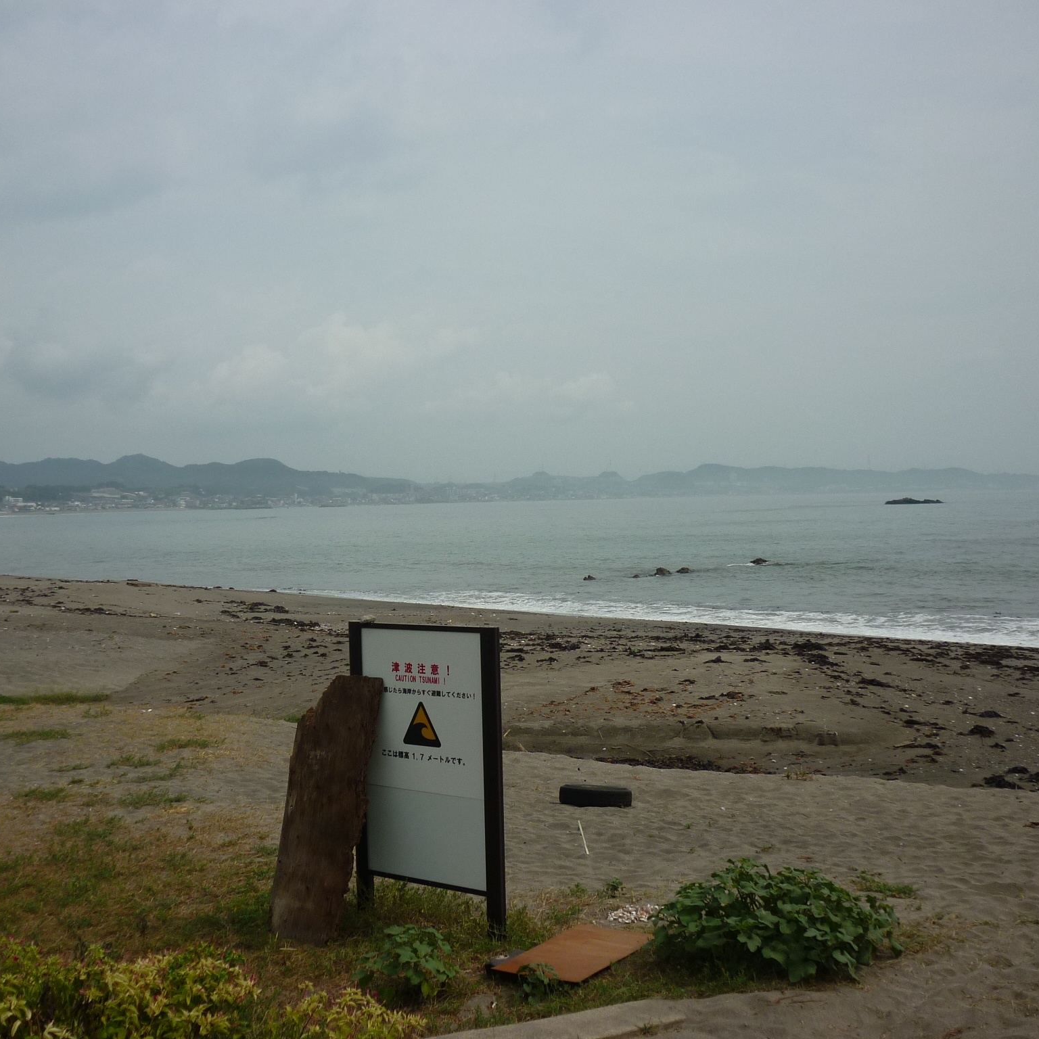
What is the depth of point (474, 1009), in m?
6.350
